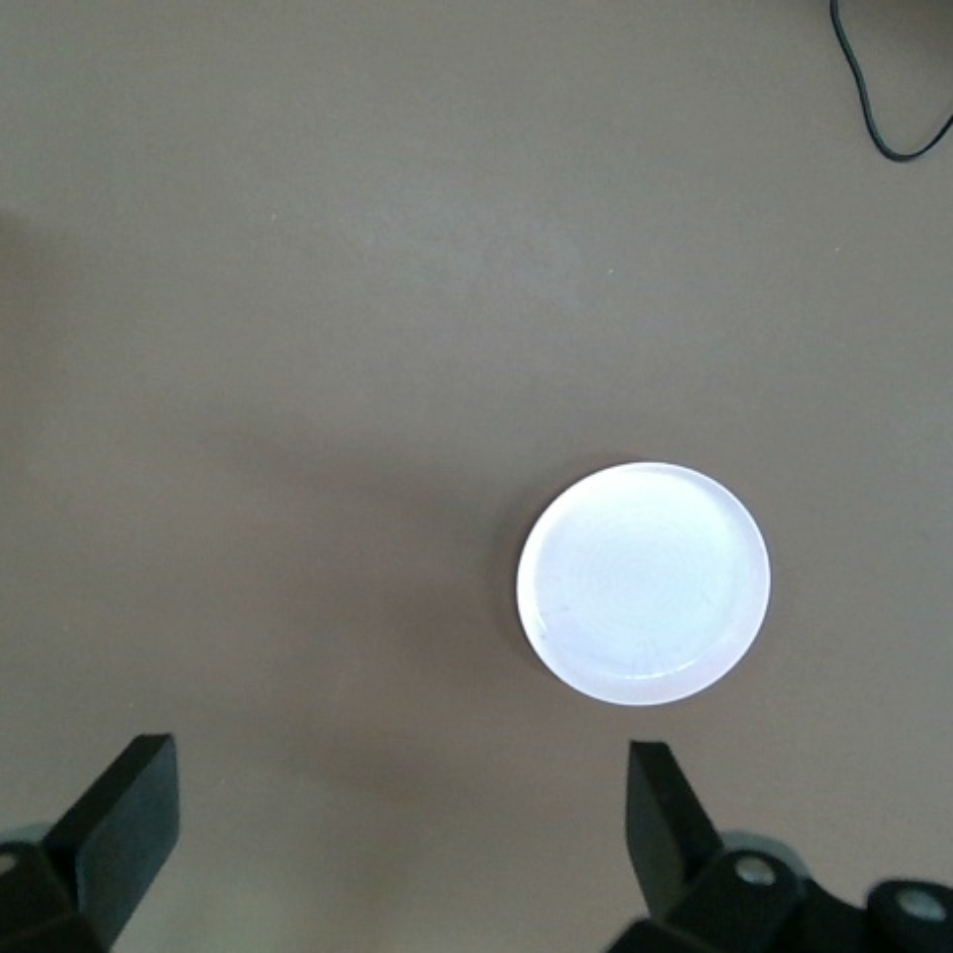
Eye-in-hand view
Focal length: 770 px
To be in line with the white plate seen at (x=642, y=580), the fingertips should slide 15.1cm to the right.
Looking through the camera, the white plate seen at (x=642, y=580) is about 57.5cm away.
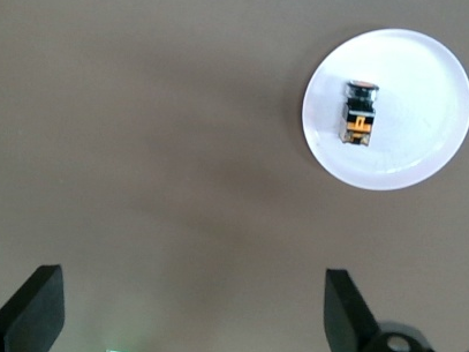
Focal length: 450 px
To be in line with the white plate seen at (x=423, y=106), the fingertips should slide 23.5cm to the right.
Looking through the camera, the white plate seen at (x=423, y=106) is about 50.2cm away.
